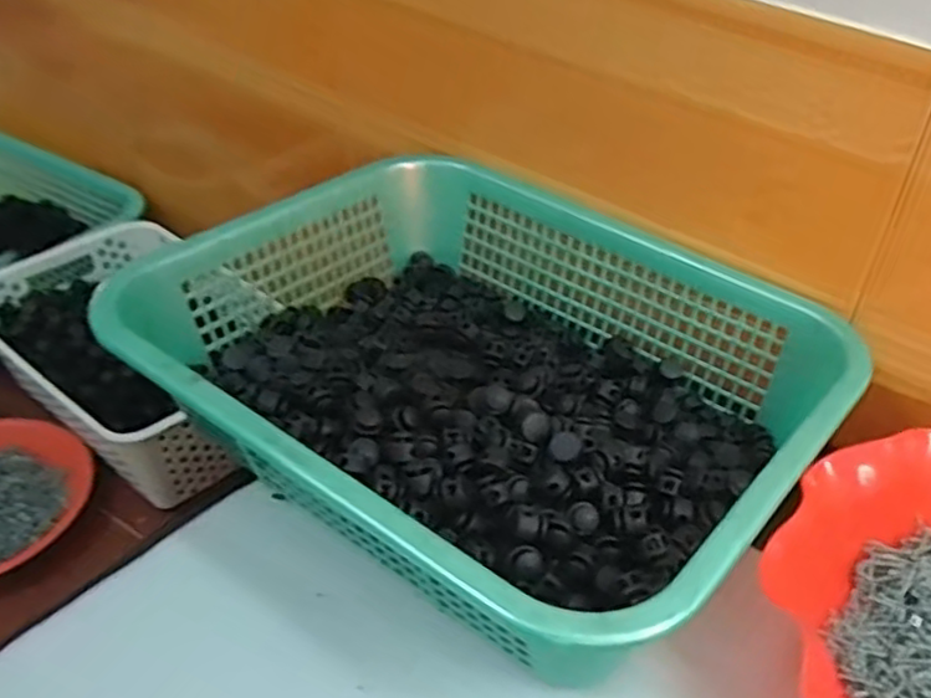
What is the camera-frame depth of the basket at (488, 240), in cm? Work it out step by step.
Edge pixels: (150, 254), (681, 628)
Real size parallel to the image plane ≈ 39.5 cm
Size in pixels = √((681 − 150)² + (628 − 254)²) = 649 px
Focal length ≈ 810 px
Distance = focal length × real size ÷ size in pixels = 810 × 39.5 ÷ 649 = 49.3 cm
